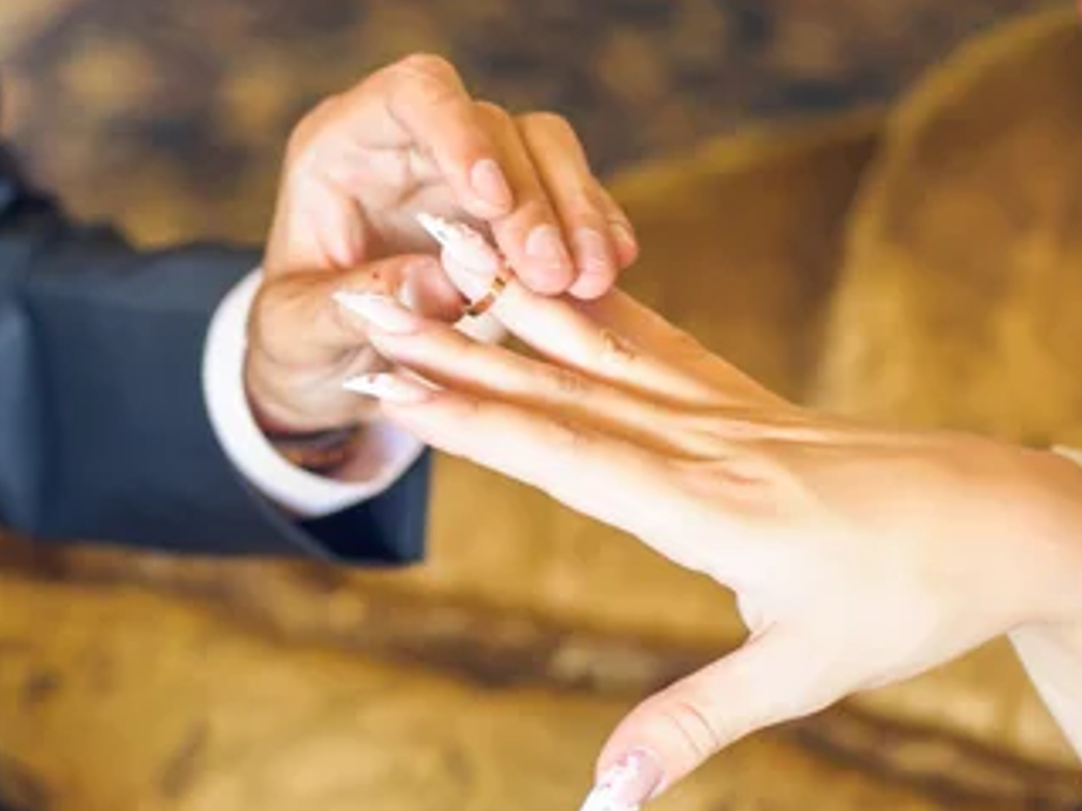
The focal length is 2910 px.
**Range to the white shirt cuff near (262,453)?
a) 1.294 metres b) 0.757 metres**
b

